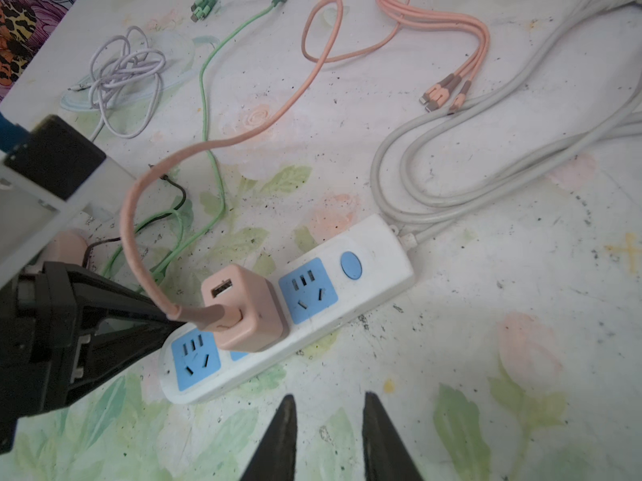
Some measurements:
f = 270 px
- depth at the spot at (640, 22): 22.3 centimetres
- closer to viewer the spot at (94, 210) vs the spot at (178, 259): The spot at (94, 210)
- the spot at (77, 25) depth: 53.1 centimetres
- sensor-to-spot at (313, 201) distance: 24.4 centimetres
